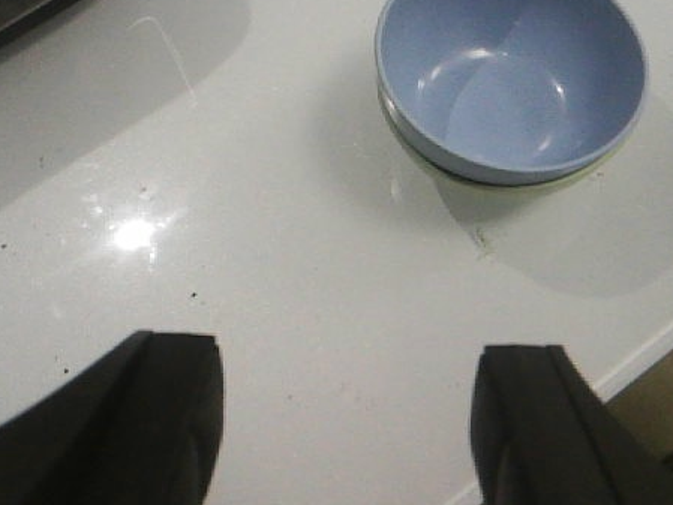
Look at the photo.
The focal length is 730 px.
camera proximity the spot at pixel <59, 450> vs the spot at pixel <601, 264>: The spot at pixel <59, 450>.
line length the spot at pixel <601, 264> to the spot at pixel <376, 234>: 12 centimeters.
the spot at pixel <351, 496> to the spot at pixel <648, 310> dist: 18 centimeters.
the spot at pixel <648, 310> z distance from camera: 38 centimeters.
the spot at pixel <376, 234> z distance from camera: 41 centimeters.
